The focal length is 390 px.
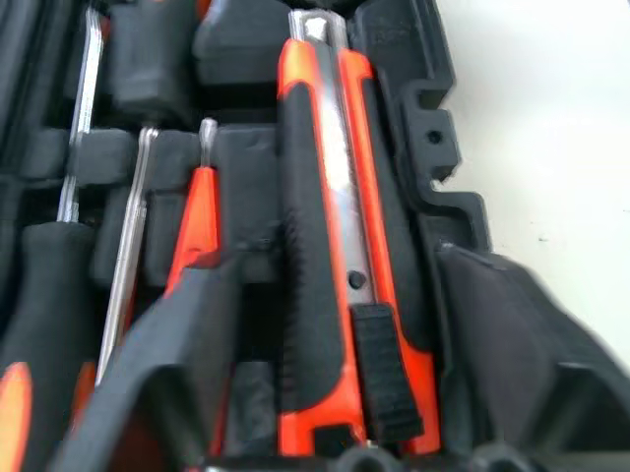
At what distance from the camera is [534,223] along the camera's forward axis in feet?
0.43

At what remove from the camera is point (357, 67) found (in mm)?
122

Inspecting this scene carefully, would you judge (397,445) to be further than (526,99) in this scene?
No

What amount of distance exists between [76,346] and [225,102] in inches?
3.58

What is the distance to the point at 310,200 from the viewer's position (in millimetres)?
103

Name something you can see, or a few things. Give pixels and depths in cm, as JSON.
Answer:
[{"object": "small all-orange screwdriver", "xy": [198, 215], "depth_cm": 10.9}]

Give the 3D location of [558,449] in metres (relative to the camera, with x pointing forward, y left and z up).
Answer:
(0.064, -0.041, -0.036)

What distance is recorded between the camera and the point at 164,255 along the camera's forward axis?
0.361 feet

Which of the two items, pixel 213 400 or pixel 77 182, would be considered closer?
pixel 213 400

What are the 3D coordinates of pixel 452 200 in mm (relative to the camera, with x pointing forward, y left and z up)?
(105, -38, 11)

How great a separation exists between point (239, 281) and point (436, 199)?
0.06 m

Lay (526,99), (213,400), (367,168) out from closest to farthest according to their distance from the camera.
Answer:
(213,400) → (367,168) → (526,99)

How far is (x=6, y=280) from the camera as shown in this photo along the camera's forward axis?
10.5 cm

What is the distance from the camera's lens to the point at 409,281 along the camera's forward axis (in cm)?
10.0

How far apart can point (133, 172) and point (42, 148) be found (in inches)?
1.22

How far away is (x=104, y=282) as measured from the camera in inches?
4.22

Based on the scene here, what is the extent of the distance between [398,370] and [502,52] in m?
0.14

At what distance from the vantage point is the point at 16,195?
0.11 metres
